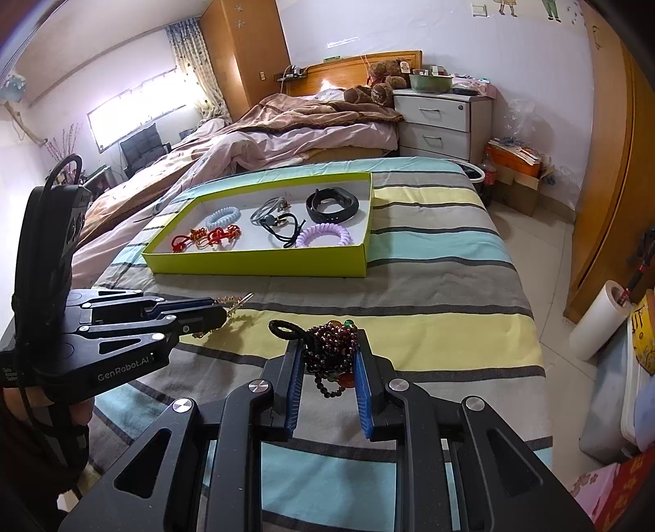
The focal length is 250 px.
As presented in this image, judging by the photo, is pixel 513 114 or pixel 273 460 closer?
pixel 273 460

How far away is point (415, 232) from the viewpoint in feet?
0.789

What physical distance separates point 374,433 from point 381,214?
0.246m

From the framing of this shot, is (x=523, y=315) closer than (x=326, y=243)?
Yes

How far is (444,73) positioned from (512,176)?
756mm

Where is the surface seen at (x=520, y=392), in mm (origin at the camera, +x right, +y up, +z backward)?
(125, -75, -111)

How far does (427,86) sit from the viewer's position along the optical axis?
82.6cm

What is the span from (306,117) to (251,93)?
1461mm

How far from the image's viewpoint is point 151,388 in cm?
16.1

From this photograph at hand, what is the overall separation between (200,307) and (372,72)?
5.087 ft

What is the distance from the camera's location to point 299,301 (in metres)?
0.207

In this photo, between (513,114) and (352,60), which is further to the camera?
(352,60)

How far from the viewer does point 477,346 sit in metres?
0.145

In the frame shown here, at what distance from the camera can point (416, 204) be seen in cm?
27.9

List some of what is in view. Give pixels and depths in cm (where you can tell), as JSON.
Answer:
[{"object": "lime-green tray", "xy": [262, 262], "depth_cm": 22.1}, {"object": "dark red bead bracelet", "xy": [334, 348]}]

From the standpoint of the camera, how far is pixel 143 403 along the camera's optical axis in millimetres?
150

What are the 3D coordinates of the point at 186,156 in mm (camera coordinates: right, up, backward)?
(-798, 678, -1178)

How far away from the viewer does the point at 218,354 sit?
0.592ft
